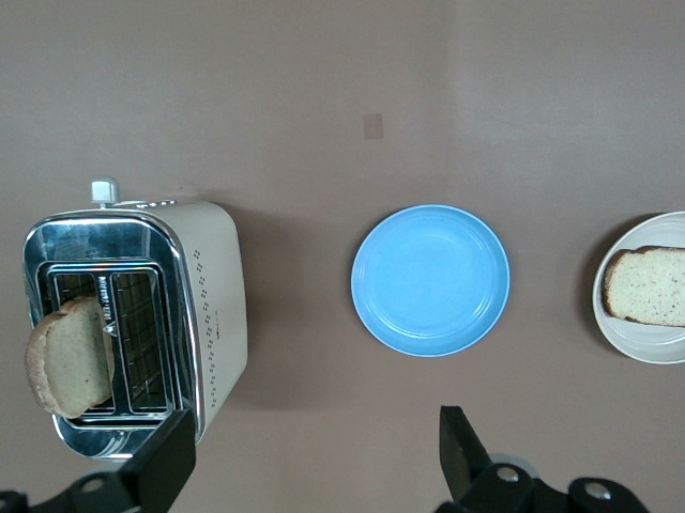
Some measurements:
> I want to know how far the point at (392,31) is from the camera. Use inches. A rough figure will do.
19 in
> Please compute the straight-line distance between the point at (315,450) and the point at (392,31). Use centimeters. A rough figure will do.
57 cm
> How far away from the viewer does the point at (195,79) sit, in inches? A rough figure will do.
20 in
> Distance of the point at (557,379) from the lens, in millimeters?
565 mm
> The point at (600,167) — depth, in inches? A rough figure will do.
20 in
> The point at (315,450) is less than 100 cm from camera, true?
yes
